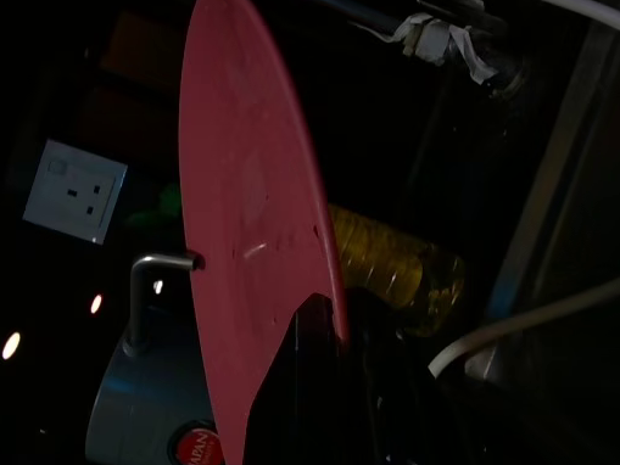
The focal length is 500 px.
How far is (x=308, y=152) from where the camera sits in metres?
0.089

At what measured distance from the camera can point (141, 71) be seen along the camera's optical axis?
0.470 metres

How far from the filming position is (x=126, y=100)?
0.470 m

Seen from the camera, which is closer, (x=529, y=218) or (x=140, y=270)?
(x=140, y=270)

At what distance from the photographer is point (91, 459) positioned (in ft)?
1.158

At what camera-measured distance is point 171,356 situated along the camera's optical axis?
14.11 inches

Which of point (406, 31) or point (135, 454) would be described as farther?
point (406, 31)

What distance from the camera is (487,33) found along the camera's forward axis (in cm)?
39.4

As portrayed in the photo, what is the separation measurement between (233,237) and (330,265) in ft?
0.410

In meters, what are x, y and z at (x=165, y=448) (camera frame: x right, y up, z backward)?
(-0.103, -0.154, -0.347)

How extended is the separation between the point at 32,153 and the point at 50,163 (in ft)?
0.065

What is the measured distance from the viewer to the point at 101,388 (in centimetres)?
34.4

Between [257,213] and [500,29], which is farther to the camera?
[500,29]

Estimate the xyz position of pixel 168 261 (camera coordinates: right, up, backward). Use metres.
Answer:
(-0.076, -0.015, -0.264)

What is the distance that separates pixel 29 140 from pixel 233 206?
14.26 inches

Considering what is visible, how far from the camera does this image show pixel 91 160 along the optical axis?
46.7cm

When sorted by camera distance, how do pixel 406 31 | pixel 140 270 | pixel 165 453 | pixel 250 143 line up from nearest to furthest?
pixel 250 143 < pixel 140 270 < pixel 165 453 < pixel 406 31

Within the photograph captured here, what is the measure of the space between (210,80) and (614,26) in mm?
337

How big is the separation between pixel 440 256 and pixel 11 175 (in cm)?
40.6

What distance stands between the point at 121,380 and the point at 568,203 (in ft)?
1.161

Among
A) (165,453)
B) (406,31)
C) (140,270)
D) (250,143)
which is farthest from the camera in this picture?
(406,31)

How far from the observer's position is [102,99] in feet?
1.537

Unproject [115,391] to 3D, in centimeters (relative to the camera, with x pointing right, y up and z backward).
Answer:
(-13.9, -11.3, -34.5)
